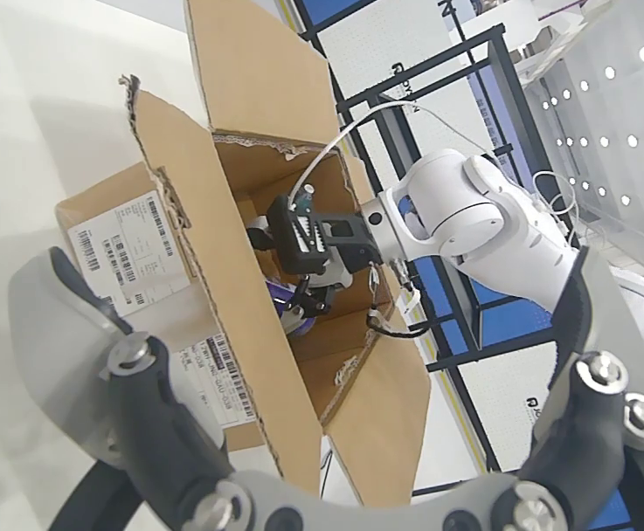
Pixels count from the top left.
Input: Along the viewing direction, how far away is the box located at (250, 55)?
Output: 14.0 inches
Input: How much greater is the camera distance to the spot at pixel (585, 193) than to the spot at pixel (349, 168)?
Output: 205.3 inches
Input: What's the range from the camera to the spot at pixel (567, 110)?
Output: 219.5 inches
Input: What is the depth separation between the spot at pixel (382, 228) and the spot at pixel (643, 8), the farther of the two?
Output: 144.4 inches
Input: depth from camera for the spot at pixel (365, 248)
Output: 16.1 inches
